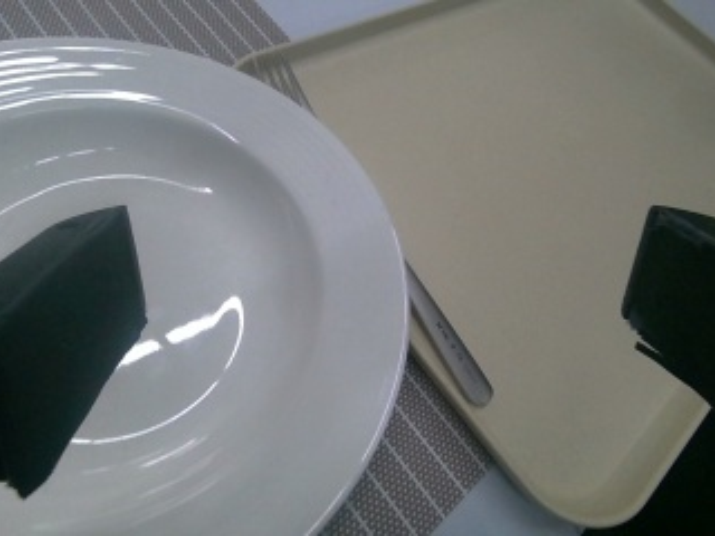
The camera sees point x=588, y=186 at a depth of 280 mm.
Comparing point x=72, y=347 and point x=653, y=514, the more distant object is point x=653, y=514.
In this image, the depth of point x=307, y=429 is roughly 157 mm.
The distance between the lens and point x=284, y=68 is 260 mm.
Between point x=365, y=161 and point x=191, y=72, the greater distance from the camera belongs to point x=365, y=161.
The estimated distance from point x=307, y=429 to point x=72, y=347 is 102 mm.
